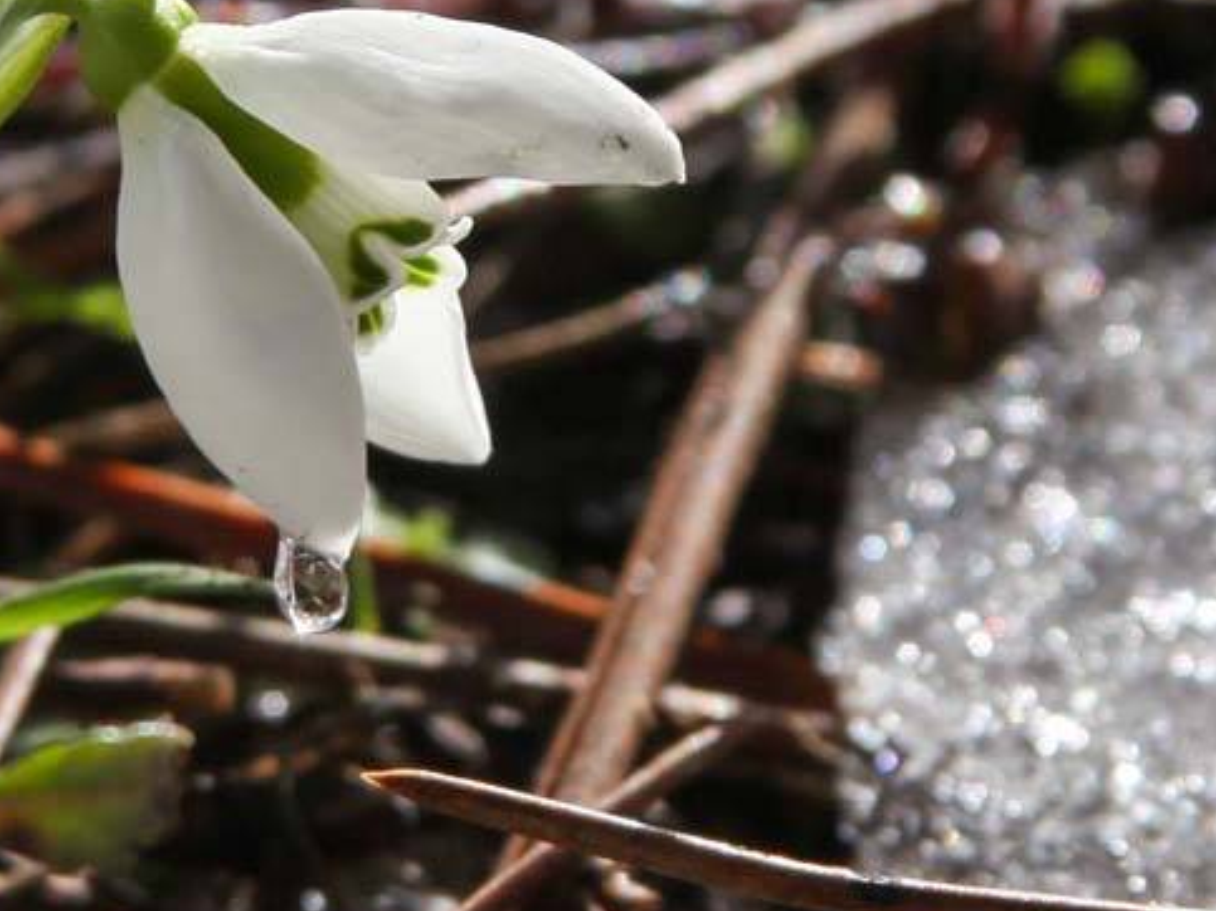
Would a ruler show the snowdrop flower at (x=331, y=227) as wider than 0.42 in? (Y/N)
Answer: Y
